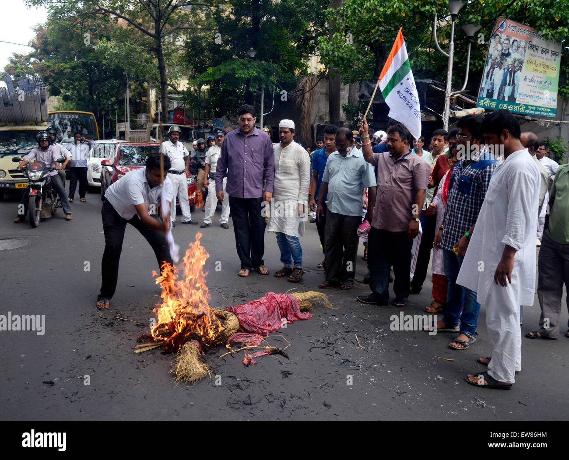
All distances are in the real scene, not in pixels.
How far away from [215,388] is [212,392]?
2.4 inches

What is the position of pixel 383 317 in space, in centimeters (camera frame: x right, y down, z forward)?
(111, 98, 492)

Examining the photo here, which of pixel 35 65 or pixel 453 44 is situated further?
pixel 35 65

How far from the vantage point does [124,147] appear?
11875 millimetres

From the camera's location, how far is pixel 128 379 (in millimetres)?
3414

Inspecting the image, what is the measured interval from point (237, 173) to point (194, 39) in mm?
18419

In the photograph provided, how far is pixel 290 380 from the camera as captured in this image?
138 inches

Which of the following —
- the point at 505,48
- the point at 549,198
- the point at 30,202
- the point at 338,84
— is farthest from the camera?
the point at 338,84

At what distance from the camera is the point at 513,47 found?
12.7 meters

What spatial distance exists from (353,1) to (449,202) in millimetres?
9165

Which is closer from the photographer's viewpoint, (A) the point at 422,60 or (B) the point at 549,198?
(B) the point at 549,198

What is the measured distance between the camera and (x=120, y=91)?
32688 millimetres

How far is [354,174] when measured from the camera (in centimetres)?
564

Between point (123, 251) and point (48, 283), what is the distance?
6.19ft

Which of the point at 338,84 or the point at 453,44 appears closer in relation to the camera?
the point at 453,44

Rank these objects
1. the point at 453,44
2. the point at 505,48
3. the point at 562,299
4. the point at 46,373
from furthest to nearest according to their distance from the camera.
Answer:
the point at 505,48 > the point at 453,44 > the point at 562,299 > the point at 46,373

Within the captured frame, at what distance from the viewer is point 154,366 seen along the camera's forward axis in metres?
3.65

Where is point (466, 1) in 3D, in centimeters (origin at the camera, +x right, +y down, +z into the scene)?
(481, -603, 1155)

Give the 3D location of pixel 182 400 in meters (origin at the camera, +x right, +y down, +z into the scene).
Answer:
(-0.73, 1.23, 3.14)

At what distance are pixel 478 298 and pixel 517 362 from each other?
0.66m

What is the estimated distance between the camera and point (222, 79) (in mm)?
19688

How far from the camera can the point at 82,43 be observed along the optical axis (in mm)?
26891

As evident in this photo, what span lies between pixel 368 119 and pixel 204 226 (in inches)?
320
